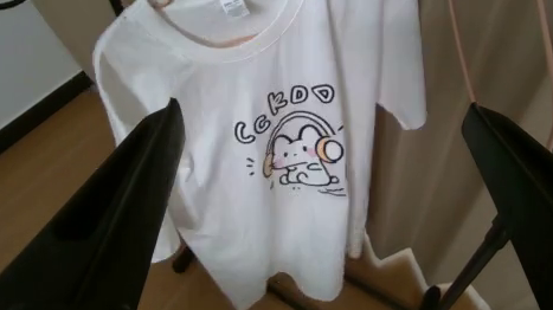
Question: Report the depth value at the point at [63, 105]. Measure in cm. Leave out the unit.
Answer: 176.6

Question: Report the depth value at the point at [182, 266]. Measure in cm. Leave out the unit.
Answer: 128.4

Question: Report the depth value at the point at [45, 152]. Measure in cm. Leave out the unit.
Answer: 162.1

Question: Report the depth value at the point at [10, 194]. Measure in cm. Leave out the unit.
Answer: 150.2

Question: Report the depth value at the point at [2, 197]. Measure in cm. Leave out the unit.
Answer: 149.8

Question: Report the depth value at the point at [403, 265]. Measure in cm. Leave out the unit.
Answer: 122.6

